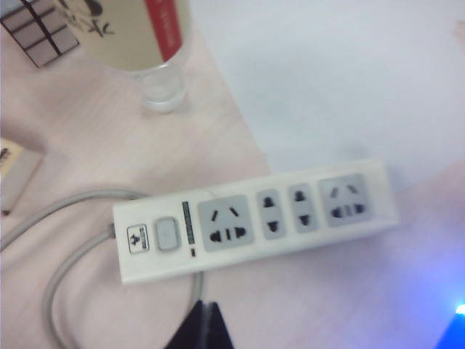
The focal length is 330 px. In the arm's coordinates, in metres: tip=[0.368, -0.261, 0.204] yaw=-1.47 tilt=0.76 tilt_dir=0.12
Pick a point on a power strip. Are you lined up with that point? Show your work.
Power strip: pixel (219, 225)
Spot straight below the gripper: (228, 278)
Gap right in the image ≈ -0.006 m
Gap up in the image ≈ 0.036 m
Image right, in the arm's axes = (cos(yaw), sin(yaw)) = (cos(-1.47), sin(-1.47)) = (0.101, -0.995)
Image up, in the arm's axes = (-sin(yaw), cos(yaw)) = (0.995, 0.101)
Move = gap right × image right + gap up × image up = -0.006 × (0.101, -0.995) + 0.036 × (0.995, 0.101) = (0.035, 0.010) m
Goal = tip + move = (0.368, -0.261) + (0.035, 0.010) = (0.403, -0.251) m
Length of the move = √(0.035² + 0.010²) = 0.036 m
Lined up (within 0.02 m)? 0.036 ≥ 0.02, so no
